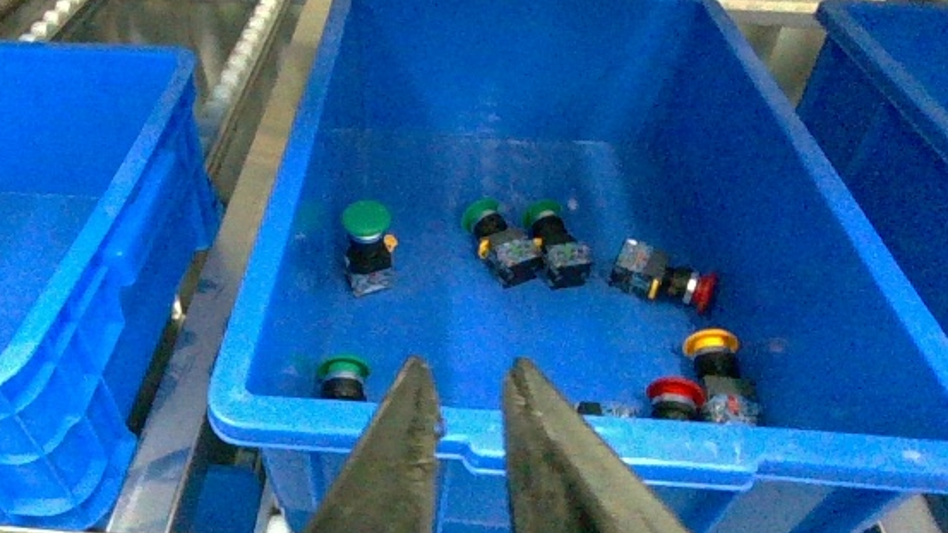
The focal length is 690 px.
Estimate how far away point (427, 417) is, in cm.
8.5
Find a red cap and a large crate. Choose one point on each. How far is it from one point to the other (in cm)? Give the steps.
Red cap: pixel (683, 388), depth ≈ 46.0 cm
Large crate: pixel (626, 107), depth ≈ 71.7 cm
Difference across the image ≈ 24.0 cm
Depth difference = 71.7 − 46.0 = 25.7 cm
Straight-line distance = √(difference across the image² + depth difference²) = √(24.0² + 25.7²) = 35.2 cm
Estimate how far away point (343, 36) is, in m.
0.600
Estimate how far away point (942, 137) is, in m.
0.488
